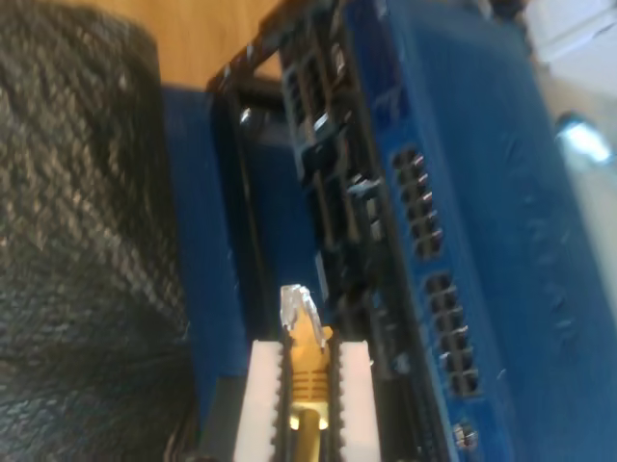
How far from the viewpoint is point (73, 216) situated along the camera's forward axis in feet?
1.54

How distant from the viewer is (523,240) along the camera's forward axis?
479 millimetres

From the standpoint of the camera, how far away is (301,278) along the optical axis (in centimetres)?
59.4

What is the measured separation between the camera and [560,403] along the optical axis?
1.448 ft

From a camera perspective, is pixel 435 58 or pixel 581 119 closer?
pixel 435 58

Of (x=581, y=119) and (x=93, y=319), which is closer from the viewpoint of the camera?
(x=93, y=319)

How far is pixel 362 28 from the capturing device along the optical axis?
18.41 inches

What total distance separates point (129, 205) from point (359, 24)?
243mm

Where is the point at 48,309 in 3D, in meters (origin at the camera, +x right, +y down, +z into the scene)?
(-0.200, 0.061, 0.443)

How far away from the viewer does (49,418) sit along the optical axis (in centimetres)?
42.2

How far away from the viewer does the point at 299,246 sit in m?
0.61

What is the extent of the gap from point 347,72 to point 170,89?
8.98 inches

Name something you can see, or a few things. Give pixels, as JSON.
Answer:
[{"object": "clear plug", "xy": [297, 308]}]

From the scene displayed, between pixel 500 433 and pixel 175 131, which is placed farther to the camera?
pixel 175 131

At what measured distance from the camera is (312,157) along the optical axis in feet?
1.64

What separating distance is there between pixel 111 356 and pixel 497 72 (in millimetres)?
414

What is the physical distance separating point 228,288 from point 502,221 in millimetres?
280

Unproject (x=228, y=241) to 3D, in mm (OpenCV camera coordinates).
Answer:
(-91, 13, 615)
